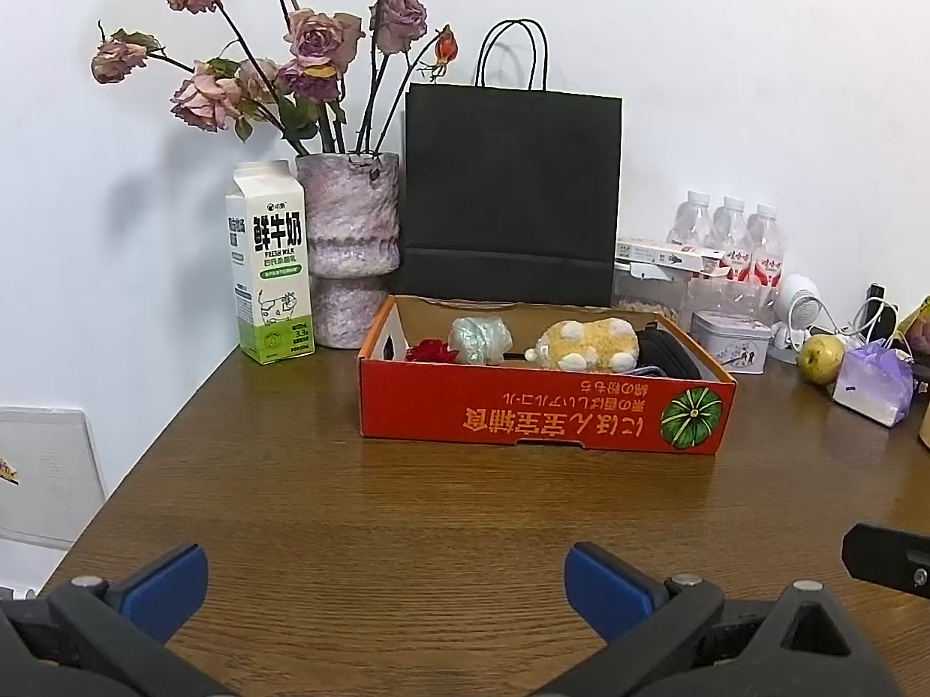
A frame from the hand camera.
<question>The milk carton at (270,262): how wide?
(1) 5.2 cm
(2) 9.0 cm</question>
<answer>2</answer>
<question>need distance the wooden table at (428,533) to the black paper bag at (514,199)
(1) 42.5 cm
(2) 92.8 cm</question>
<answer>1</answer>
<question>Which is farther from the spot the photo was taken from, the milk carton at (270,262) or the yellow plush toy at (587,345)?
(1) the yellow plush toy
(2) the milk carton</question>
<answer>2</answer>
